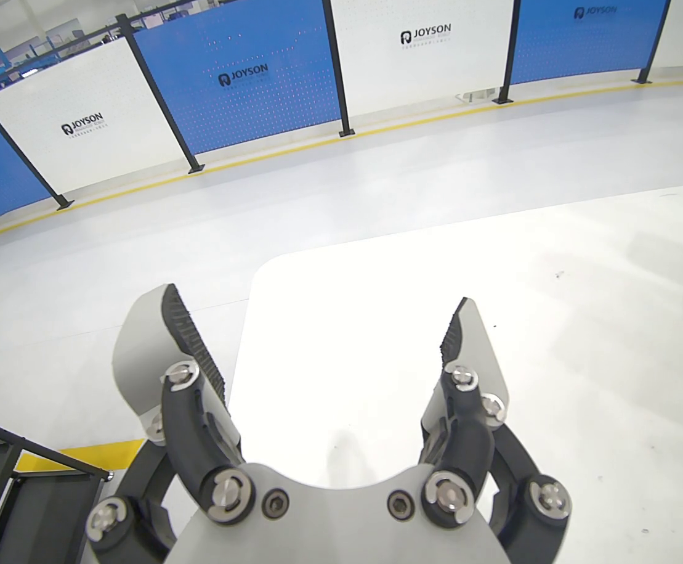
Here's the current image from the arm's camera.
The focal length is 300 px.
- What's the camera's distance to the spot at column 165, row 34? [centimetres] Roughly is fine.
- approximately 208 cm
- whats closer to the camera the spot at column 121, row 81 or the spot at column 205, row 445
- the spot at column 205, row 445
- What depth would a depth sensor at the camera report for the spot at column 531, row 28? [centimetres] Roughly is fine.
- approximately 238 cm
- Give me the difference in range between the spot at column 138, row 163 and the spot at column 392, row 318, the first being farther. [centimetres] Roughly is fine.
- approximately 221 cm
